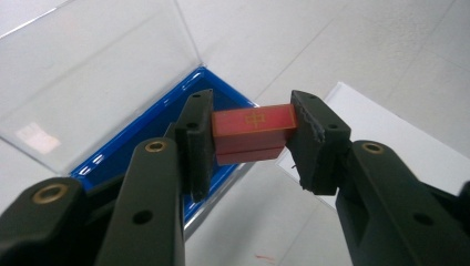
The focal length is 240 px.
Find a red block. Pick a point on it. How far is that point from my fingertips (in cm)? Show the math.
Where the fingertips would meet: at (245, 122), depth ≈ 10.8 cm
Red block: at (252, 130), depth ≈ 9.9 cm
Forward = object depth - fingertip depth = 9.9 - 10.8 = -0.9 cm
Right of the fingertips ≈ 0.2 cm
Down from the fingertips ≈ 0.3 cm
Straight-line distance = √(forward² + right² + down²) = √((-0.9)² + 0.2² + 0.3²) = 1.0 cm
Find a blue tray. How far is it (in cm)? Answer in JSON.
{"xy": [106, 163], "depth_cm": 17.0}
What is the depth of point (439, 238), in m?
0.05
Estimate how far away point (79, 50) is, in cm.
23.3
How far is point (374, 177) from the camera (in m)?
0.06
